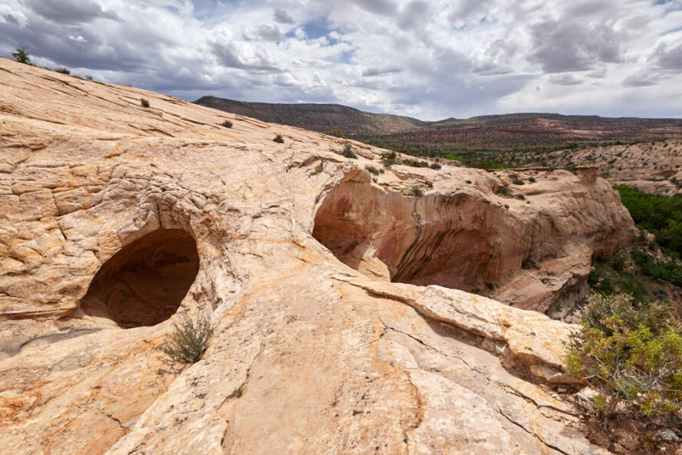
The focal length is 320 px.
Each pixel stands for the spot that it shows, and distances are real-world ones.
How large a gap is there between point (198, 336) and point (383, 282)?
3.51 meters

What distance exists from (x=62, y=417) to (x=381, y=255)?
1179 centimetres

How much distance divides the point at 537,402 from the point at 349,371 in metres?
2.12

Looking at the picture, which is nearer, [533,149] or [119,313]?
[119,313]

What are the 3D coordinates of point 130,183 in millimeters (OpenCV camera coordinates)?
(-5895, -1237, 8937)

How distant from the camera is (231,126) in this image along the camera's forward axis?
17.7m

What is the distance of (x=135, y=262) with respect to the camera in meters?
11.5

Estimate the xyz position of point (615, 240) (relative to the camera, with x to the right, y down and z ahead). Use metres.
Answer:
(20.62, 1.03, 24.27)

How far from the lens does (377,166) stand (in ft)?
54.7

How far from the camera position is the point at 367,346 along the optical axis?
4411 millimetres

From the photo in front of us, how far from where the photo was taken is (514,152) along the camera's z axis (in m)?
70.8

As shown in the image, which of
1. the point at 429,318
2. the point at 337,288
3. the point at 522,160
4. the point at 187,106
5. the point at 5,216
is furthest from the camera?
the point at 522,160

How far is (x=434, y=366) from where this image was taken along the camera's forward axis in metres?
3.98

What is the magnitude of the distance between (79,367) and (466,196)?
1676 centimetres

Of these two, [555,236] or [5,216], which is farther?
[555,236]

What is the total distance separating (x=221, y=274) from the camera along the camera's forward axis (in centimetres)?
734

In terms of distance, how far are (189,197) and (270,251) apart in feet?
10.7

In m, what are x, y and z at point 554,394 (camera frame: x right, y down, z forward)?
(2.39, 1.88, 3.59)

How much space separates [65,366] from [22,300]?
2406 mm

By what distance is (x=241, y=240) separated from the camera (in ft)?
26.2

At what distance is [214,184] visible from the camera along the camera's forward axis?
371 inches

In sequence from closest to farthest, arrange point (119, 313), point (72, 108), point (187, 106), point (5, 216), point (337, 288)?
point (337, 288) → point (5, 216) → point (119, 313) → point (72, 108) → point (187, 106)

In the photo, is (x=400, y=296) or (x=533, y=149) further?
(x=533, y=149)
